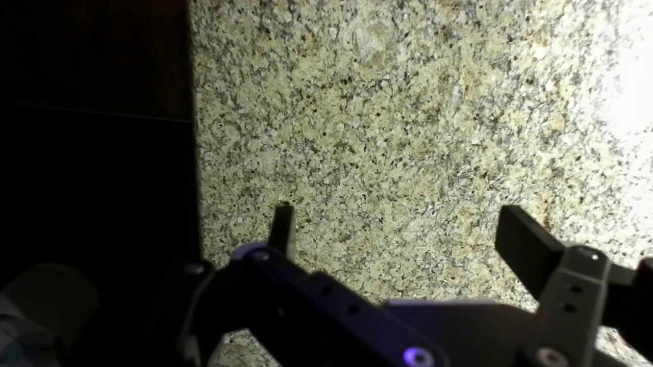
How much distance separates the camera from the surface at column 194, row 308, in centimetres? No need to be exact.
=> I'd say 9 cm.
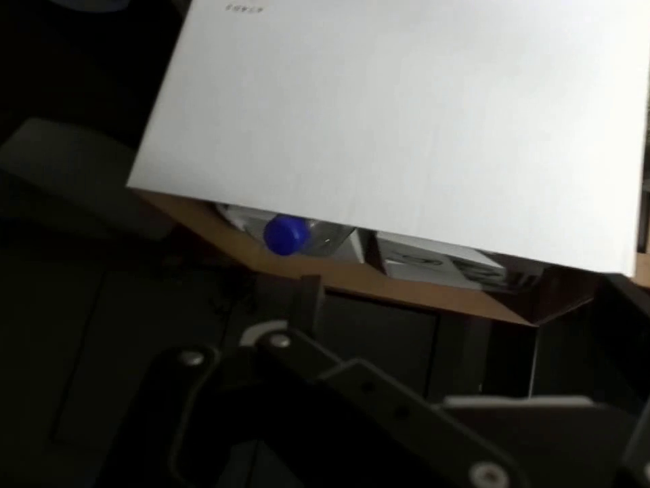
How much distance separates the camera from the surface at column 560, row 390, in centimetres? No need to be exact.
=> I'd say 149 cm.
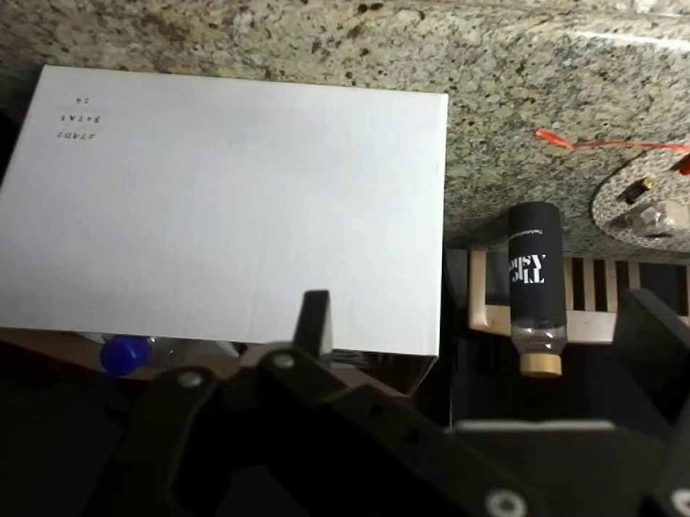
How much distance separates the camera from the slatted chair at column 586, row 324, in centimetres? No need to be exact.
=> I'd say 98 cm.
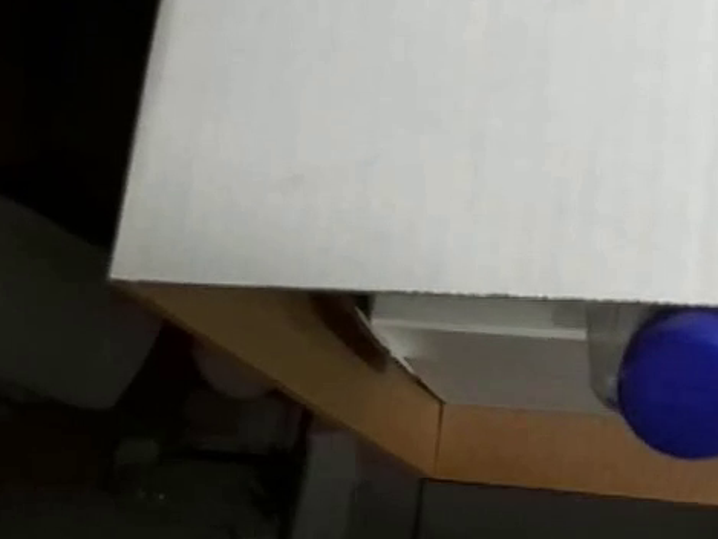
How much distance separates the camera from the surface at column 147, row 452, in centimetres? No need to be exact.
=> I'd say 398 cm.
